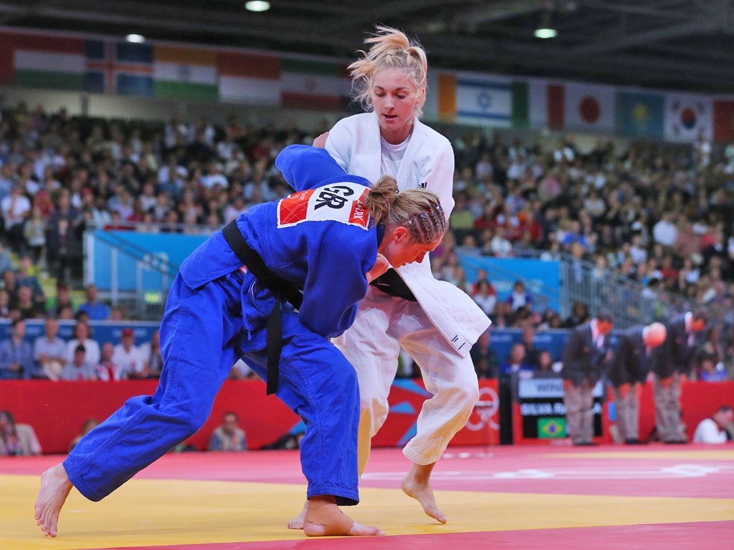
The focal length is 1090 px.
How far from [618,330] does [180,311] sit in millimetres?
14912

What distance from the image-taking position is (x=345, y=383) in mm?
3783

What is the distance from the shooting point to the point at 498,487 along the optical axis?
640cm

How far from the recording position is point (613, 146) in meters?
25.5

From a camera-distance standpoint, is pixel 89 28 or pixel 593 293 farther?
pixel 89 28

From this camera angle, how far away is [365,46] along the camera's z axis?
21.8m

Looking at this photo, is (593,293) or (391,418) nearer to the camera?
(391,418)

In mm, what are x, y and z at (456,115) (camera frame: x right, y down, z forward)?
(1980, -3511, 24062)

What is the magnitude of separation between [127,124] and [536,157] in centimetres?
899

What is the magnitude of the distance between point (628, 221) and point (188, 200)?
9715 mm

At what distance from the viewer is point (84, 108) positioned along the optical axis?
20484mm

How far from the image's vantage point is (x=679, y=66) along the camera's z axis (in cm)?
2558

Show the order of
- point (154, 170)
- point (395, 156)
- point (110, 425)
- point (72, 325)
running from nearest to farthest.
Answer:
point (110, 425) < point (395, 156) < point (72, 325) < point (154, 170)

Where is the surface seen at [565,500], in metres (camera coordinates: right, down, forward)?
(0.94, 1.07, 5.21)

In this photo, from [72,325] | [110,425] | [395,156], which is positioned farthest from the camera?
[72,325]

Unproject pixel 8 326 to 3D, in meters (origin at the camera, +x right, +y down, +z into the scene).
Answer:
(-4.24, 0.61, 12.93)

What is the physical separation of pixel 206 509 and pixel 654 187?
68.8 feet

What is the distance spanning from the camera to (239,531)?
12.6 ft

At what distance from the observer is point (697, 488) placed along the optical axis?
5.93m

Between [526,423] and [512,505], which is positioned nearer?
[512,505]

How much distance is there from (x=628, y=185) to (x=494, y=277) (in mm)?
7586

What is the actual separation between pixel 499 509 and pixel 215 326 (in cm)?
168

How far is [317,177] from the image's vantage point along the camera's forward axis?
414cm
